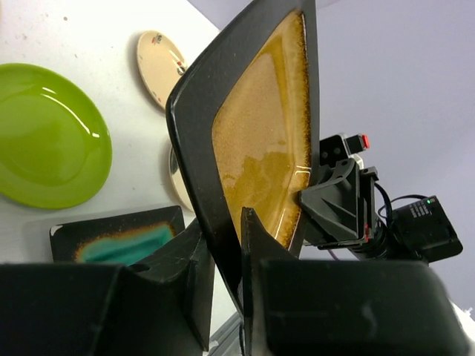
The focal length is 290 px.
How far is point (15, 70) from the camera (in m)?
0.276
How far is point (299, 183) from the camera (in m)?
0.255
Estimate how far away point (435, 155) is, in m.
0.693
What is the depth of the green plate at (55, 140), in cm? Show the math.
Physical span ≈ 14.6 cm
Edges: (56, 73), (56, 208)
Span in the image = 208 − 73 = 135 px
Depth = focal length × physical span / span in the image = 290 × 14.6 / 135 = 31.4 cm
